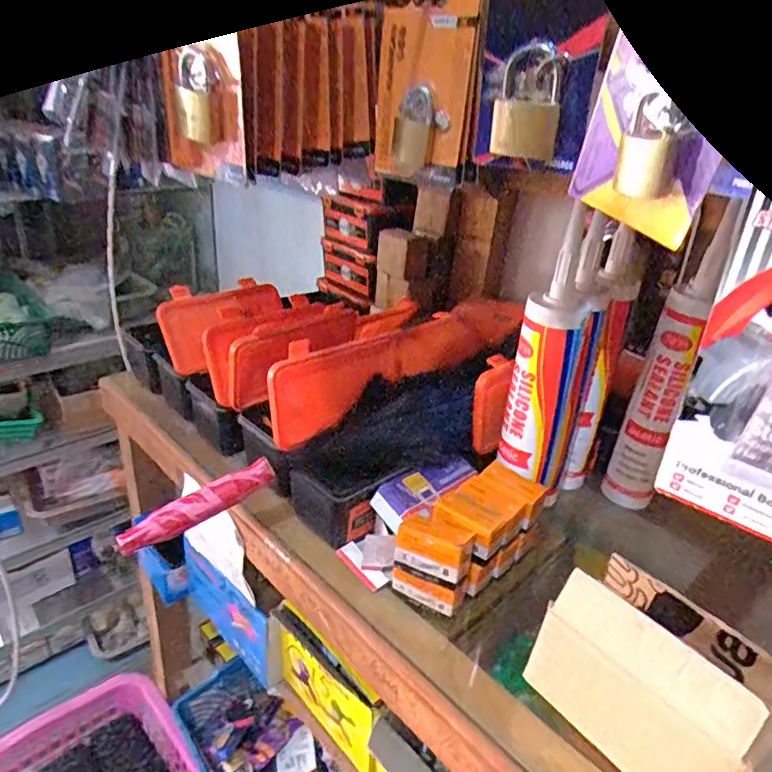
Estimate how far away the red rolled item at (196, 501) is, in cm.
44.4
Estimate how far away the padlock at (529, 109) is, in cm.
30.9
